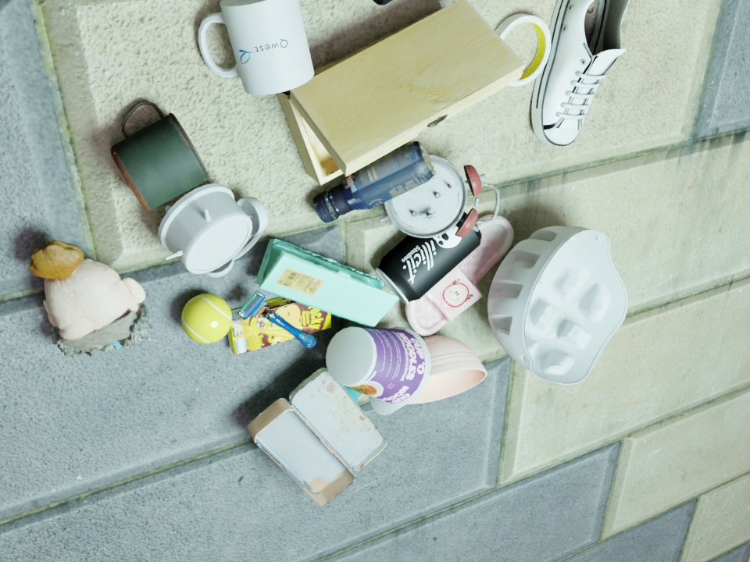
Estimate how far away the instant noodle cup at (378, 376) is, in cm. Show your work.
Opposite edges: (326, 367), (431, 367)
True size across the line of sight ≈ 15.1 cm
Size in the image = 431 − 326 = 105 px
Focal length ≈ 720 px
Depth = focal length × true size / size in the image = 720 × 15.1 / 105 = 103.5 cm
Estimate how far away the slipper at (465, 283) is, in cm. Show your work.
Opposite edges: (511, 223), (415, 331)
True size across the line of sight ≈ 22.1 cm
Size in the image = √((511 − 415)² + (331 − 223)²) = 144 px
Depth = focal length × true size / size in the image = 720 × 22.1 / 144 = 110.5 cm
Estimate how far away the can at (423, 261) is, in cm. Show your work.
Opposite edges: (399, 296), (476, 228)
True size across the line of sight ≈ 14.8 cm
Size in the image = √((476 − 399)² + (296 − 228)²) = 103 px
Depth = focal length × true size / size in the image = 720 × 14.8 / 103 = 103.5 cm
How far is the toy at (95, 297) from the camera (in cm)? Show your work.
Opposite edges: (44, 297), (146, 297)
True size across the line of sight ≈ 12.0 cm
Size in the image = 146 − 44 = 102 px
Depth = focal length × true size / size in the image = 720 × 12.0 / 102 = 84.7 cm
